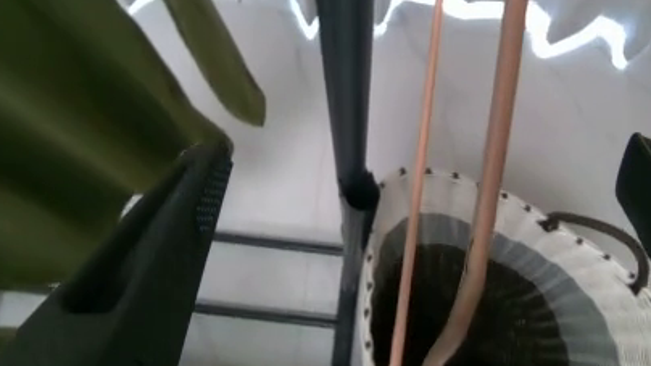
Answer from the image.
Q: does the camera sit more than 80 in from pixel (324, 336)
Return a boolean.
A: False
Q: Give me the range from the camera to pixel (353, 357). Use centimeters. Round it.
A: 104 cm
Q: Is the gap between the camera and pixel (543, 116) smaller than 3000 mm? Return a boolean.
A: True
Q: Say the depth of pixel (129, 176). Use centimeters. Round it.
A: 57 cm
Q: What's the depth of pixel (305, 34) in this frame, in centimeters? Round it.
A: 125 cm
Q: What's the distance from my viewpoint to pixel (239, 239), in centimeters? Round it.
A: 112 cm
